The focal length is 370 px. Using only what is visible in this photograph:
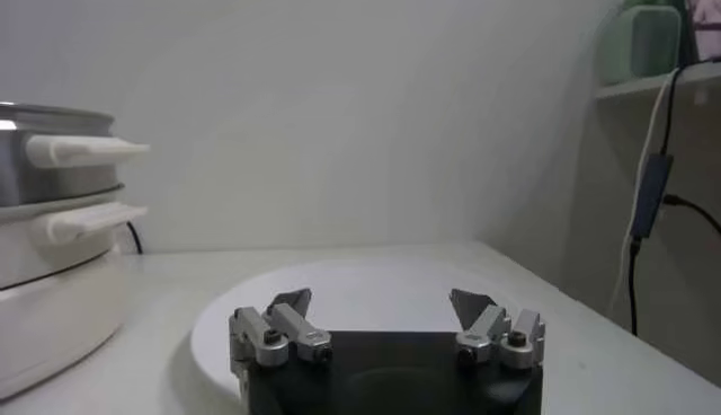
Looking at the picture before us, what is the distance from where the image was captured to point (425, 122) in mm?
686

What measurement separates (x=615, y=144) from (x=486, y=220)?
29.7 centimetres

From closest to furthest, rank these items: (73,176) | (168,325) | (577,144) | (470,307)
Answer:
(470,307), (73,176), (168,325), (577,144)

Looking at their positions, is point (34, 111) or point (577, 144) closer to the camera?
point (34, 111)

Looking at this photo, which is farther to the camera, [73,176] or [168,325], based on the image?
[168,325]

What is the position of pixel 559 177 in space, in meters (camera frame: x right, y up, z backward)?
(0.384, 0.067, -0.732)

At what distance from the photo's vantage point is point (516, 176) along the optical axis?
2.372ft

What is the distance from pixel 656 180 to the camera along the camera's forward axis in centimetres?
53.6

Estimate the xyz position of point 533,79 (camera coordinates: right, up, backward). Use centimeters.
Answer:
(31.4, 24.6, -69.2)

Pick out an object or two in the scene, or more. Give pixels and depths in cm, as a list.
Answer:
- bare plate (372, 276): 50.3 cm
- steamer (45, 141): 28.0 cm

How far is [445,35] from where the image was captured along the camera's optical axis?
0.661m

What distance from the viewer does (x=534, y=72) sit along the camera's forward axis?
2.264 ft

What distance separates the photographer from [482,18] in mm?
662

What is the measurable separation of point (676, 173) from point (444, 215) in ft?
1.567

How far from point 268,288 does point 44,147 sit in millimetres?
243

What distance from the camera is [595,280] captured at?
78.3 cm

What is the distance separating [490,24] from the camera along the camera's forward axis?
665mm

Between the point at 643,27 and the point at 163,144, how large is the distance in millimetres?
874
